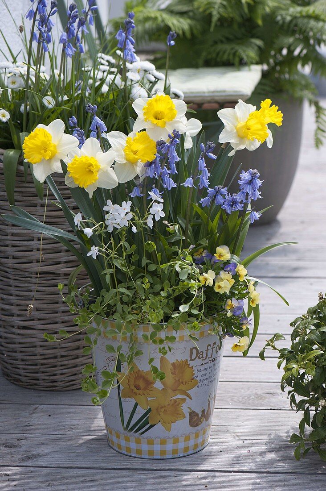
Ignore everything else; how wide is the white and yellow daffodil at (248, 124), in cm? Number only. 9.8
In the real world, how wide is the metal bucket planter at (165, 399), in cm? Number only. 20.4
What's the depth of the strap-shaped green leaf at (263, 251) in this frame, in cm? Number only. 137.6
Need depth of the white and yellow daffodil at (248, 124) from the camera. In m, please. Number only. 1.260
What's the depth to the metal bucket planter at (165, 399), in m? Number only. 1.335
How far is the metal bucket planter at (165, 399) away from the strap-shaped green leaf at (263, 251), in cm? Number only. 27.9
